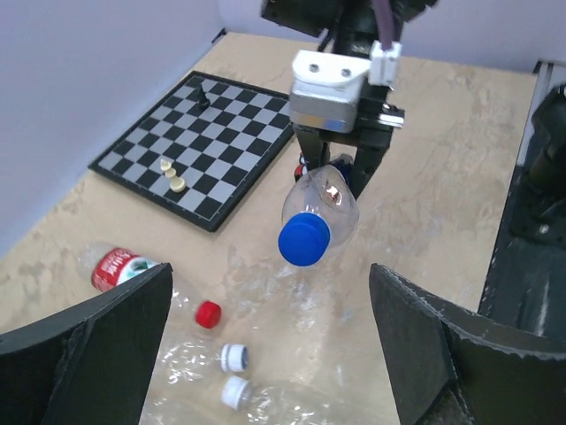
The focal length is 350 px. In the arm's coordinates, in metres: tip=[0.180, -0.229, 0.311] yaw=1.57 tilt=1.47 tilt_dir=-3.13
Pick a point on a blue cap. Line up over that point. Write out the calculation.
Blue cap: at (305, 235)
Spot straight below the gripper: (333, 389)
Gap right in the image ≈ 0.010 m, after correcting for the viewing angle (in raw pixels, the point is left of the landing spot)
Gap up in the image ≈ 0.046 m
Image right, in the arm's axes = (cos(yaw), sin(yaw)) = (cos(1.57), sin(1.57)) = (0.001, 1.000)
Image up, in the arm's axes = (-sin(yaw), cos(yaw)) = (-1.000, 0.001)
Move = gap right × image right + gap up × image up = 0.010 × (0.001, 1.000) + 0.046 × (-1.000, 0.001) = (-0.046, 0.010) m
Goal = tip + move = (0.180, -0.229) + (-0.046, 0.010) = (0.134, -0.219) m
Distance to move = √((-0.046)² + 0.010²) = 0.047 m
Lined up before the move (within 0.02 m)? 0.047 ≥ 0.02, so no
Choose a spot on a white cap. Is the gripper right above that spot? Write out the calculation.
White cap: at (234, 353)
Spot straight below the gripper: (333, 389)
Gap right in the image ≈ -0.103 m
Gap up in the image ≈ 0.033 m
Image right, in the arm's axes = (cos(yaw), sin(yaw)) = (cos(1.57), sin(1.57)) = (0.001, 1.000)
Image up, in the arm's axes = (-sin(yaw), cos(yaw)) = (-1.000, 0.001)
Move = gap right × image right + gap up × image up = -0.103 × (0.001, 1.000) + 0.033 × (-1.000, 0.001) = (-0.033, -0.103) m
Goal = tip + move = (0.180, -0.229) + (-0.033, -0.103) = (0.147, -0.332) m
Distance to move = √((-0.033)² + (-0.103)²) = 0.108 m
Lined up (within 0.02 m)? 0.108 ≥ 0.02, so no
